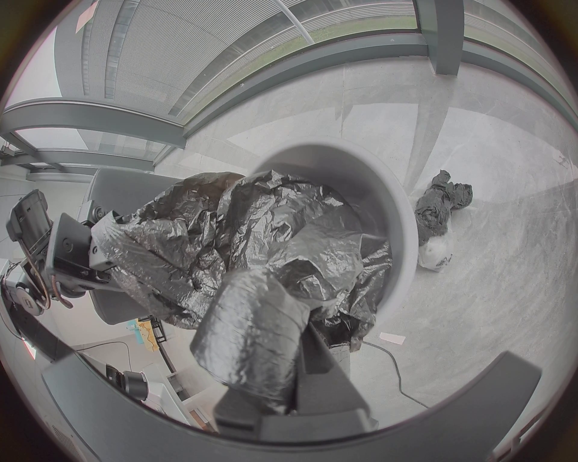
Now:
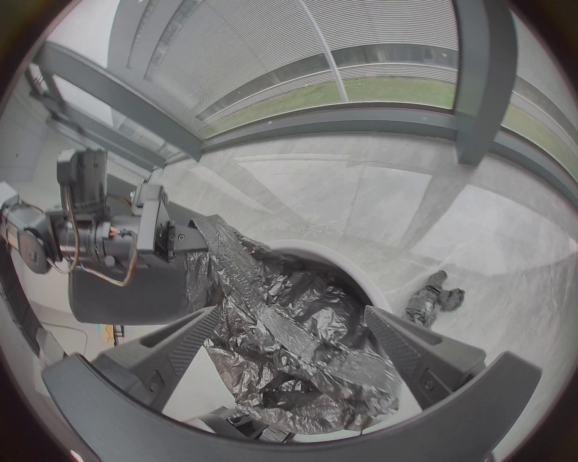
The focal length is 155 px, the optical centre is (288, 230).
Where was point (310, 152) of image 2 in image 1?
[289, 98]
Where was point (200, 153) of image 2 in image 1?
[183, 139]
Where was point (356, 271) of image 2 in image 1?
[343, 144]
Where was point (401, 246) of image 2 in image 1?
[398, 158]
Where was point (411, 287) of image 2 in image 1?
[419, 196]
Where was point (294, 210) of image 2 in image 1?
hidden
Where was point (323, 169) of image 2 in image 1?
[305, 109]
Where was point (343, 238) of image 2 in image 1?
hidden
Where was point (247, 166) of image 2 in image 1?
[232, 132]
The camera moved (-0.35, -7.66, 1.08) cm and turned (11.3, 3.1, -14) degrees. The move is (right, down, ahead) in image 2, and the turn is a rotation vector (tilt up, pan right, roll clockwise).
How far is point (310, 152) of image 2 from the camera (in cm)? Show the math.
Match in image 1: (289, 98)
Lens distortion: too large to triangulate
Depth by eye ≈ 51.9 cm
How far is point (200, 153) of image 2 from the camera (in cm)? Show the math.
Match in image 1: (183, 139)
Lens distortion: too large to triangulate
Depth by eye ≈ 104.2 cm
